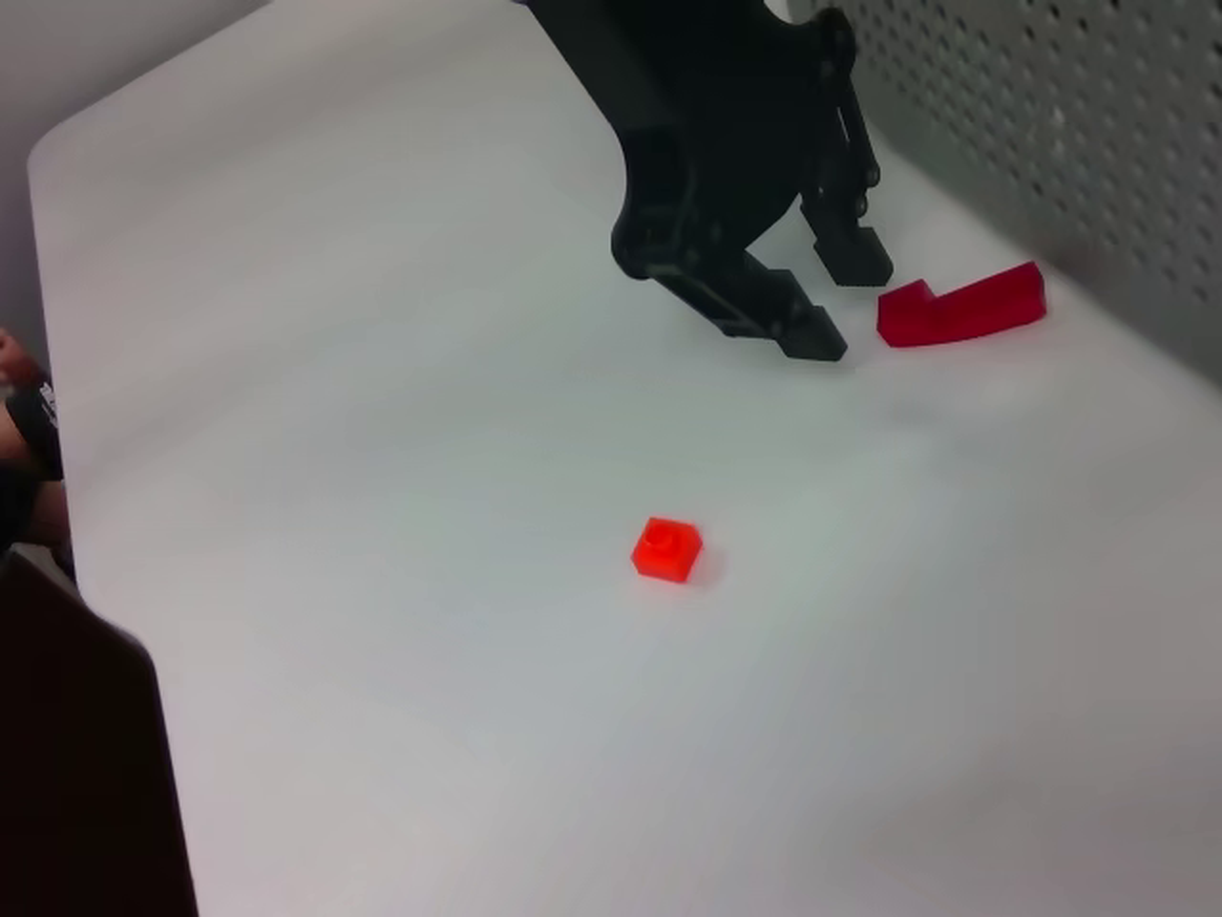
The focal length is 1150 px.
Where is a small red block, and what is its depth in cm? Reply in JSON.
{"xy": [669, 549], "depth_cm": 34.3}
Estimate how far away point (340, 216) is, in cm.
53.4
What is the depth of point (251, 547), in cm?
42.1
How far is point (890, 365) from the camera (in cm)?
37.0
